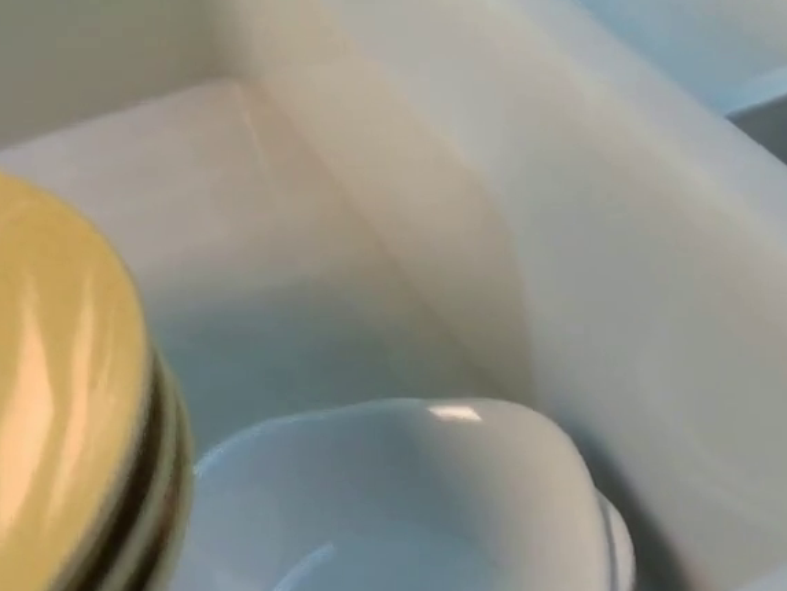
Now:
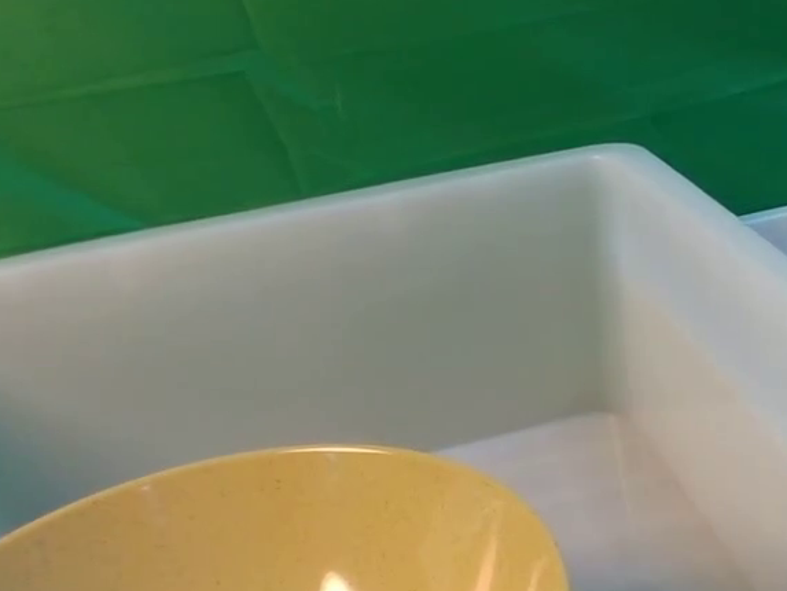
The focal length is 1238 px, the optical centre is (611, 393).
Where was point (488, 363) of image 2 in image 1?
[58, 32]
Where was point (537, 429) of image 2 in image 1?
[140, 110]
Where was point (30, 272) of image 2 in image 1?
out of view
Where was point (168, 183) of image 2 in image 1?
out of view
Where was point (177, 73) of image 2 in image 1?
out of view
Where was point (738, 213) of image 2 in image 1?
out of view
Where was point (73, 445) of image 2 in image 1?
out of view
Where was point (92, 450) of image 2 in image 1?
out of view
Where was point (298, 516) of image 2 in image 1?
out of view
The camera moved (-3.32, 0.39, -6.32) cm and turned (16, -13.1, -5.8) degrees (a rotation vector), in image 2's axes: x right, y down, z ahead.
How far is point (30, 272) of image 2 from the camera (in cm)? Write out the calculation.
In image 1: out of view, so can't triangulate
Depth by eye ≈ 60.3 cm
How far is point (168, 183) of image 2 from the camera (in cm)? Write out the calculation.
In image 1: out of view, so can't triangulate
Depth by eye ≈ 66.2 cm
